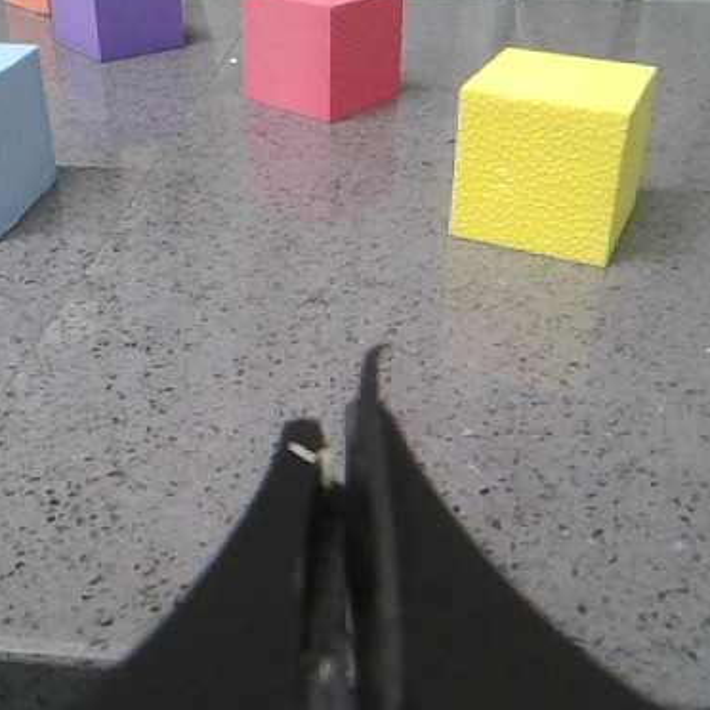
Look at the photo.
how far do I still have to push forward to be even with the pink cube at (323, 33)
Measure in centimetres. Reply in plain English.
The gripper's remaining advance to be level with the pink cube at (323, 33) is 36.9 centimeters.

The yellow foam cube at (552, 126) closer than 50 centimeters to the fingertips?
yes

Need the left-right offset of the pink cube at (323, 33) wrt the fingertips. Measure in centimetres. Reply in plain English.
Compared with the fingertips, the pink cube at (323, 33) sits off to the side by 0.6 centimeters to the left.

